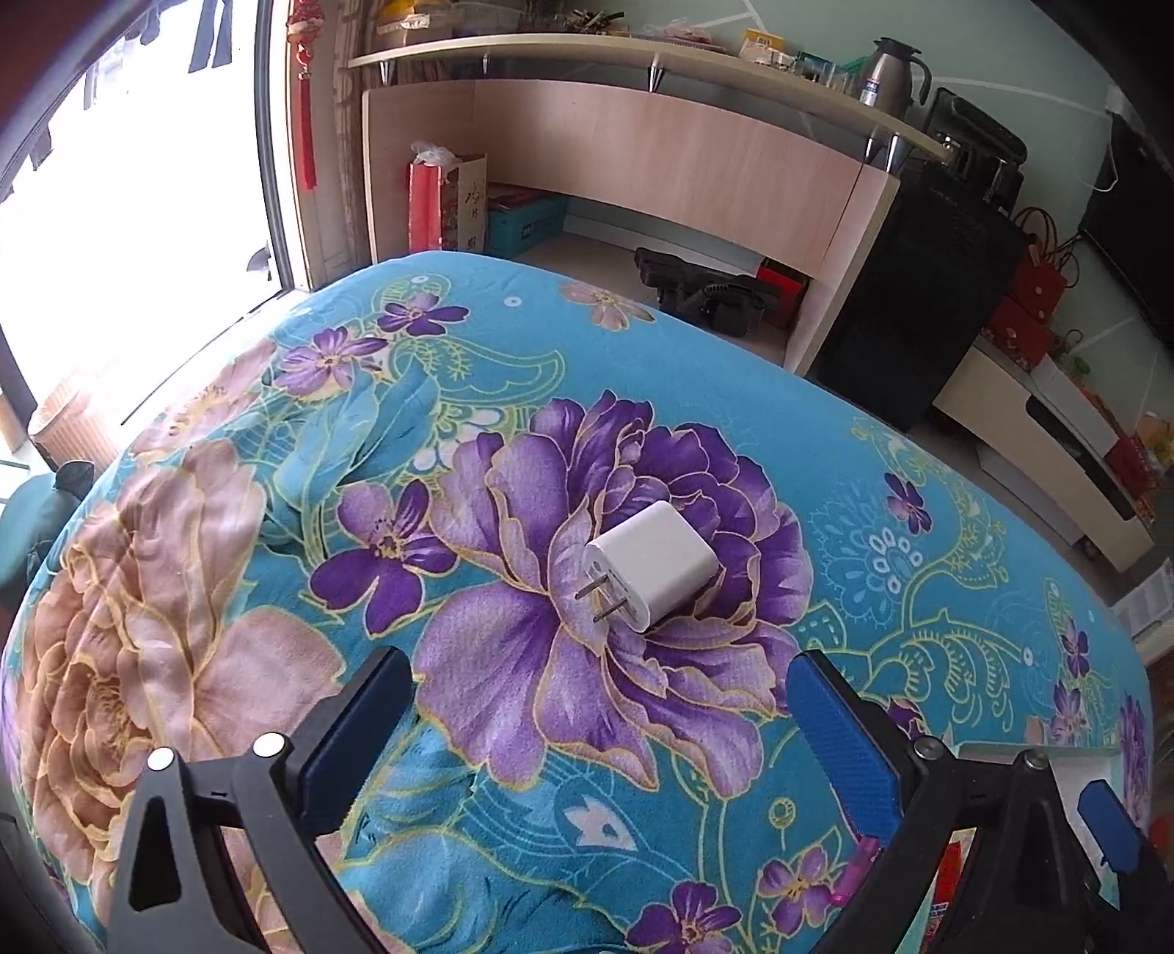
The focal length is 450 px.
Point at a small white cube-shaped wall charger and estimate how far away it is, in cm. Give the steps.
Location: (651, 566)
Opposite edges: (590, 605), (698, 533)
Size in the image = sqrt((698 - 590)^2 + (605 - 533)^2) = 130 px
Real size ≈ 5.6 cm
Distance from the camera = focal length * real size / size in the image = 450 * 5.6 / 130 = 19.4 cm
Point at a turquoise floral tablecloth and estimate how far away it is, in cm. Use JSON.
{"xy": [221, 588], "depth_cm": 15.3}
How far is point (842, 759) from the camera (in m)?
0.076
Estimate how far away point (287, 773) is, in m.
0.057
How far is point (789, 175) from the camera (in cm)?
85.5
